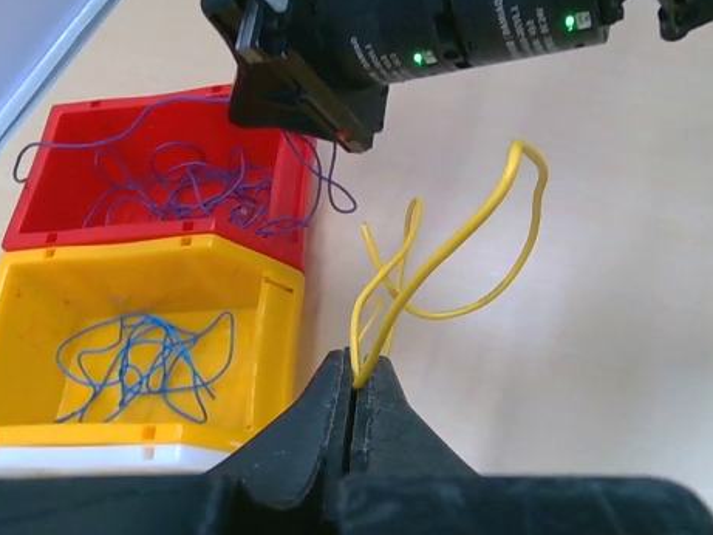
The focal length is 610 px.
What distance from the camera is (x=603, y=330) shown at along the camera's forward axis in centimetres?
36.6

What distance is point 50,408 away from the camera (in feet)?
1.256

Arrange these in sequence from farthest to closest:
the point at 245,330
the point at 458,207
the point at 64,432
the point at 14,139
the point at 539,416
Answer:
the point at 14,139 → the point at 458,207 → the point at 245,330 → the point at 539,416 → the point at 64,432

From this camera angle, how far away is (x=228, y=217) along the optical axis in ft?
1.489

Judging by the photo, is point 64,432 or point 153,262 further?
point 153,262

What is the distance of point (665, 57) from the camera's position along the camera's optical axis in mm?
465

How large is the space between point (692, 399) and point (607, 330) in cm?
6.2

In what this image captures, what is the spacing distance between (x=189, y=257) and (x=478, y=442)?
201 mm

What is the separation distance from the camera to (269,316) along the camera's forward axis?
0.361 m

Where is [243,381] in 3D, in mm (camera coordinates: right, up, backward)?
(-71, -72, -382)

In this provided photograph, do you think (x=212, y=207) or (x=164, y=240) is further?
(x=212, y=207)

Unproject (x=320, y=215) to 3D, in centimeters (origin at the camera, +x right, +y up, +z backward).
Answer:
(-2.6, 3.7, -44.7)

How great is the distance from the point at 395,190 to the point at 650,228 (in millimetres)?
177

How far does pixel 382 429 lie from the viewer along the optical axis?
93 millimetres

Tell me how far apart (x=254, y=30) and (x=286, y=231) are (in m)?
0.179

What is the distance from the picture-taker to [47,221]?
1.328 ft

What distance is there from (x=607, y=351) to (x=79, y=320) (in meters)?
0.349

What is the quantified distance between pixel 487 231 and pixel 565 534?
39.4cm

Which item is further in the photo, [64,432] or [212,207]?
[212,207]

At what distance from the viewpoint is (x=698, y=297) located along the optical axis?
0.365 m

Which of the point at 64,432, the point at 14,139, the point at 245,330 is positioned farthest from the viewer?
the point at 14,139

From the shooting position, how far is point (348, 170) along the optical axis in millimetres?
463

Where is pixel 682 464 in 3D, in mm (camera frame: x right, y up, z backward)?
(180, -109, -319)
